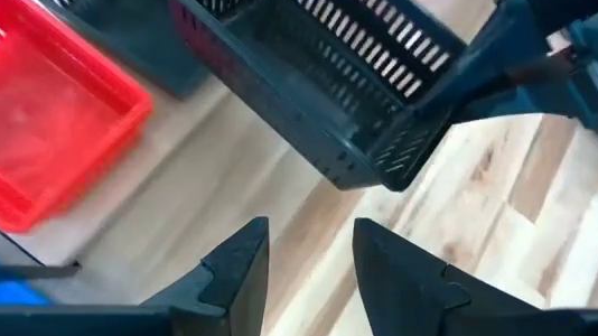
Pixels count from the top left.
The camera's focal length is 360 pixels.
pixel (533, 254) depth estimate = 40 cm
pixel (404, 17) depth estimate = 27 cm
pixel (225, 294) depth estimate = 6 cm
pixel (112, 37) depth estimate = 30 cm
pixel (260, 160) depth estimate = 36 cm
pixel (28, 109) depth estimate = 27 cm
